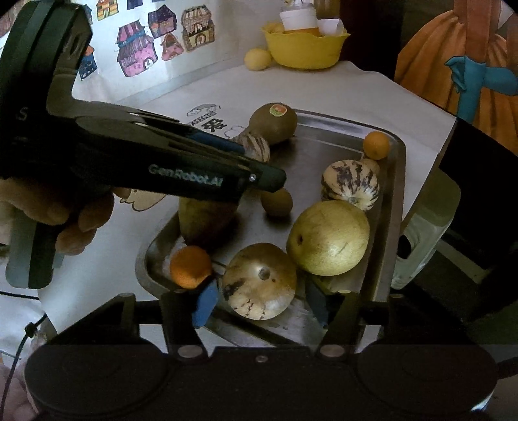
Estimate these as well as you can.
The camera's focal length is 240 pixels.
- Against the lemon, is the metal tray at pixel [395, 181] farther from or nearer to the camera? Pick farther or closer.
(A) closer
(B) farther
- A
- To get the metal tray at pixel [395, 181] over to the lemon, would it have to go right or left in the image?
(A) right
(B) left
- B
- Is the striped pale melon found to the left or right of the metal tray at pixel [395, 181] in this wrist-cam image?
(A) right
(B) left
- B
- To reach where the striped pale melon sits, must the metal tray at pixel [395, 181] move closer to the camera or farther from the camera?
(A) closer
(B) farther
- A
- Given the yellow bowl at pixel [304, 49], is the metal tray at pixel [395, 181] left or right of it in the image?
(A) right
(B) left
- A
- As the camera sees it, how much left or right, up or down, and forward or back does the yellow-green pear at pixel [329, 238] need to travel to get to the striped pale melon at pixel [259, 282]?
(A) 1.7in to the right / 1.0in up / 0.2in back
(B) 1.7in to the right / 1.0in down / 0.2in back
(C) 1.7in to the left / 1.0in up / 0.2in back
(D) 1.7in to the left / 1.0in down / 0.2in back
- D
